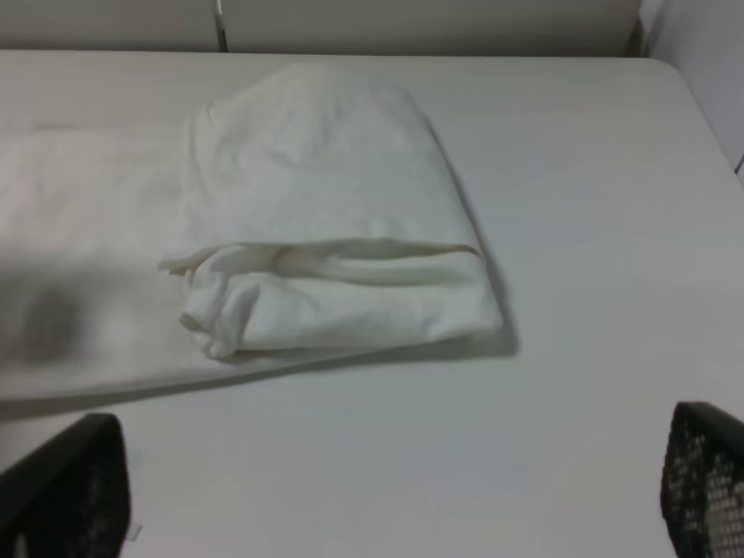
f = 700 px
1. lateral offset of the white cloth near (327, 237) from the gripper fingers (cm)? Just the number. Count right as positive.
-3.1
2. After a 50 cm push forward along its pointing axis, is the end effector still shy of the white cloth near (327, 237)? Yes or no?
No
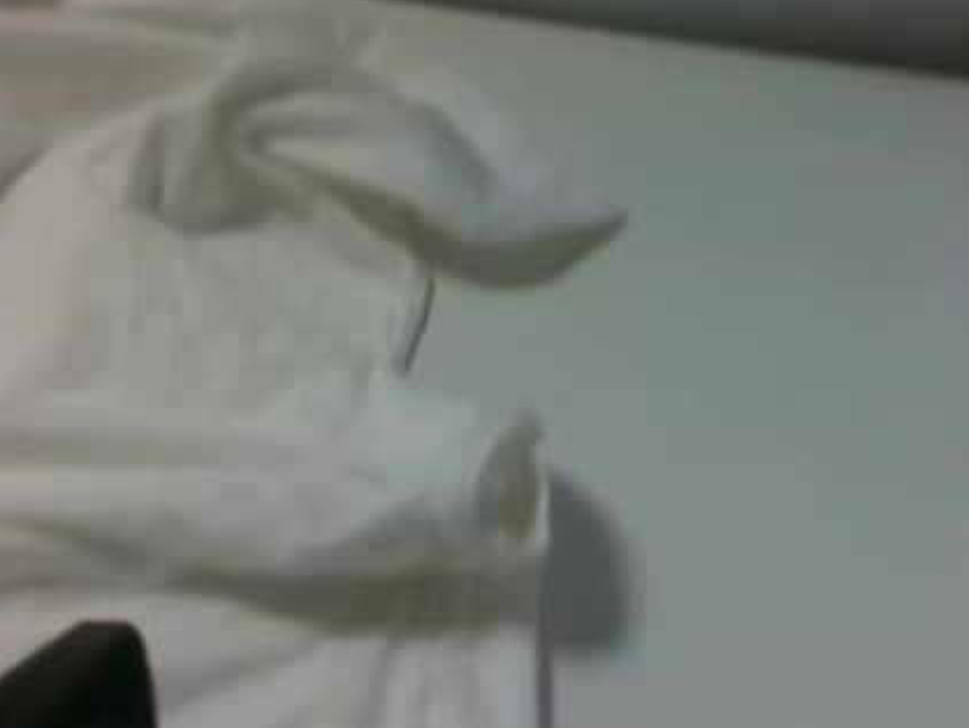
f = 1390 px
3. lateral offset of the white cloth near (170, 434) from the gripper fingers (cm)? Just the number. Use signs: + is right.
-15.9
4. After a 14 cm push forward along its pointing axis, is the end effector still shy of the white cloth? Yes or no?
Yes
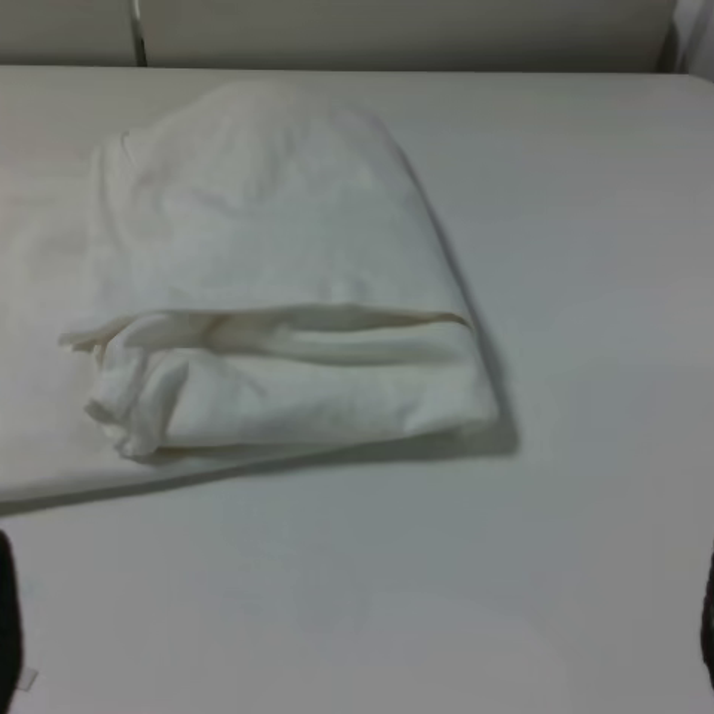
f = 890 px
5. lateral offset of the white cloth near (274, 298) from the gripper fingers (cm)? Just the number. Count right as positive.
-3.2
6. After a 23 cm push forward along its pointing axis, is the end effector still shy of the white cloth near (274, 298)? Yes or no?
Yes
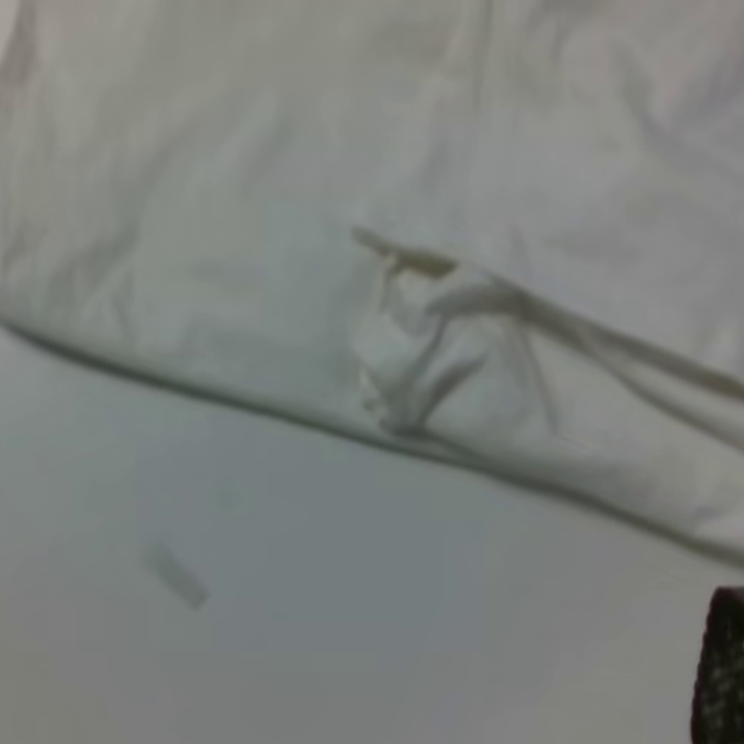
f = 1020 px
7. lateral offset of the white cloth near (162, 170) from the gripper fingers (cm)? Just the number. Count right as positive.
-4.4
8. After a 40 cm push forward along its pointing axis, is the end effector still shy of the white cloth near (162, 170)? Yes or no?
No
